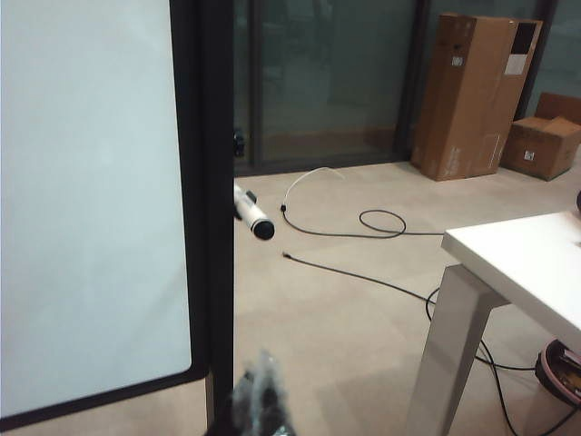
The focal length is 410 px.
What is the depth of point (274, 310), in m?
1.461
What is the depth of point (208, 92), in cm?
27.0
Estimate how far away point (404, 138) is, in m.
2.775
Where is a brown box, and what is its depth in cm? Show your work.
Pixel: (483, 54)
Opposite edges: (458, 177), (491, 17)
Size in pixels = sqrt((491 - 458)^2 + (177 - 17)^2) = 163 px
Physical size: about 90.5 cm
Distance from the camera = focal length * physical size / size in pixels = 410 * 90.5 / 163 = 227.6 cm
